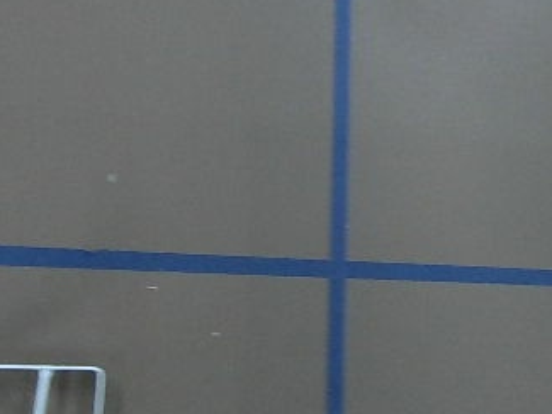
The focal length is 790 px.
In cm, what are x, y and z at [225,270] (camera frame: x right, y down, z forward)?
(-2.7, 3.4, 42.2)

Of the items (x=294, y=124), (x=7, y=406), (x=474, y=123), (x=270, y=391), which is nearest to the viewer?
(x=7, y=406)

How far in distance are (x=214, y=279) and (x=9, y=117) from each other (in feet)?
0.437

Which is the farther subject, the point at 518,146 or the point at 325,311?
the point at 518,146

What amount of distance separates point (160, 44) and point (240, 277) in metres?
0.135

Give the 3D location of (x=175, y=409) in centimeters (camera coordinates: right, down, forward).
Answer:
(-5.0, 10.2, 40.0)

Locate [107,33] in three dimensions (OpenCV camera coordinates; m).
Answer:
(-0.091, -0.094, 0.433)

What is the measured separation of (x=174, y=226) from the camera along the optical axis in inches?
16.53

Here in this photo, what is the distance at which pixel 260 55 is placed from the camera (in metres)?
0.453

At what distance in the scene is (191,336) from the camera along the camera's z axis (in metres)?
0.410

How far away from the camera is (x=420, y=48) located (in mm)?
480

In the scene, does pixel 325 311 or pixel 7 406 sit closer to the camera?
pixel 7 406

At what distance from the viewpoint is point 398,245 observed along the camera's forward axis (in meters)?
0.449

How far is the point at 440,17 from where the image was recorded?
48.8 cm

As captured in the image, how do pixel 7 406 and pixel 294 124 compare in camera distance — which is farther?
pixel 294 124

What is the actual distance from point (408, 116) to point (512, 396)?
0.175 meters

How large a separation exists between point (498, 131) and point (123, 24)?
0.759ft

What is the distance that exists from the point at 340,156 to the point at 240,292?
0.322 feet

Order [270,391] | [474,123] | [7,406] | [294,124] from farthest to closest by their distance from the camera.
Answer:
[474,123], [294,124], [270,391], [7,406]

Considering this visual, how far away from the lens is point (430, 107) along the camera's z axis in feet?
1.553

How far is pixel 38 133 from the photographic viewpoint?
1.354ft

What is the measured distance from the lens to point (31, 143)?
0.411 meters

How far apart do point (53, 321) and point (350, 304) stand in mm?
156
